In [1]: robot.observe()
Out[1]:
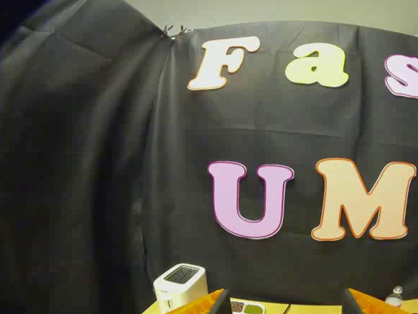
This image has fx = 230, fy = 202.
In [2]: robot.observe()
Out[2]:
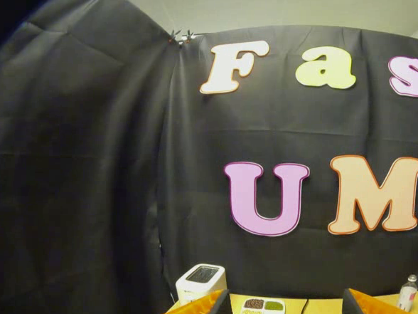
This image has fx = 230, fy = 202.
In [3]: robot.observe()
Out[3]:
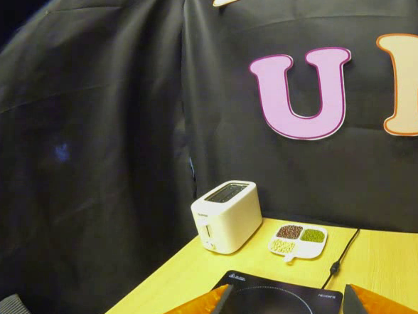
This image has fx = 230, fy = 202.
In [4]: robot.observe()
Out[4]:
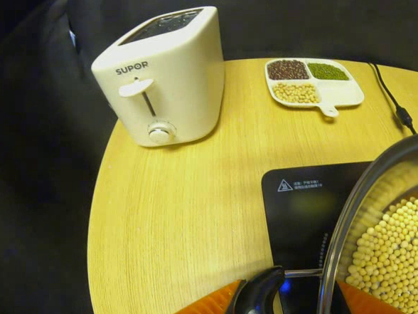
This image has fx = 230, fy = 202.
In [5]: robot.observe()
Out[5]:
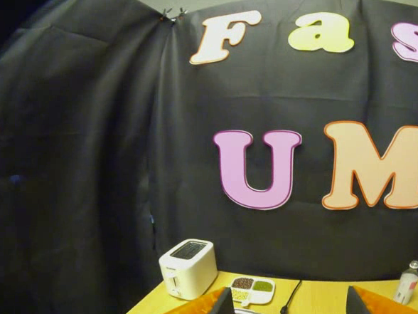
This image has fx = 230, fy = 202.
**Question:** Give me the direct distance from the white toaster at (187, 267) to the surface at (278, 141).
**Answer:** 0.51 m

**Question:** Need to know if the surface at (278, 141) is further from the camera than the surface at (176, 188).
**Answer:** nope

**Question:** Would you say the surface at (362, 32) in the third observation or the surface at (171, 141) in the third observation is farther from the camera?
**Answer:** the surface at (171, 141) in the third observation

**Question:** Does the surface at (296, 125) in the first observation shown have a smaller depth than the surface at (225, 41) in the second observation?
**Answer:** yep

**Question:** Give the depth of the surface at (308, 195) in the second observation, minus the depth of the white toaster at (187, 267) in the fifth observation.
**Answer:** 0.11 m

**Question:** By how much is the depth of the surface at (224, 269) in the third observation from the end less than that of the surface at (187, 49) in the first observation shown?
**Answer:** 0.45 m

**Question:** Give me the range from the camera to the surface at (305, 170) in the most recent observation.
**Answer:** 0.65 m

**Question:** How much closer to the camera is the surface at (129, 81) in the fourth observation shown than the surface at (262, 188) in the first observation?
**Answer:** 0.50 m

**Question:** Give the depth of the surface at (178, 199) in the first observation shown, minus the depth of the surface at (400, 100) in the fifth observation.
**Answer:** 0.31 m

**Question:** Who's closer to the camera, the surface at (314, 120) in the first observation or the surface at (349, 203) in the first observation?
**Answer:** the surface at (349, 203) in the first observation

